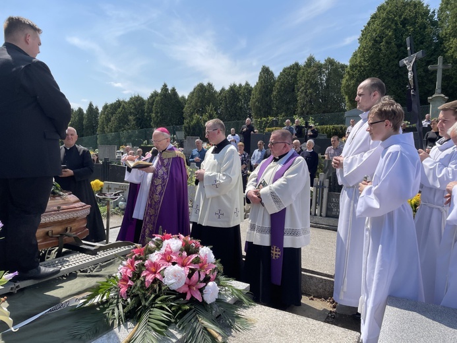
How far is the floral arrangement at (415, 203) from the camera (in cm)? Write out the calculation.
Edge pixels: (420, 193), (413, 216)
Real size ≈ 39.7 cm
Size in pixels = √((420 − 413)² + (216 − 193)²) = 24 px
Focal length ≈ 330 px
Depth = focal length × real size / size in pixels = 330 × 39.7 / 24 = 545.9 cm
